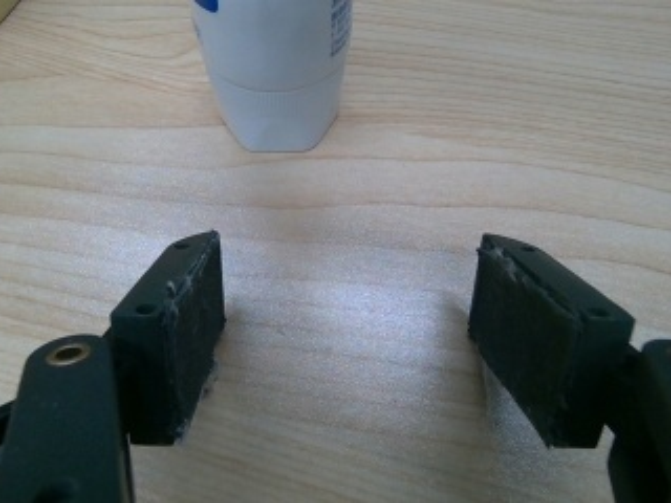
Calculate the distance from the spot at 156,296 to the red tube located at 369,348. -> I don't see any red tube in this image.
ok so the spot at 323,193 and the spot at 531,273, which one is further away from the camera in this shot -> the spot at 323,193
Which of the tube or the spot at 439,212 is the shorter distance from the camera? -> the tube
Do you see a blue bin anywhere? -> no
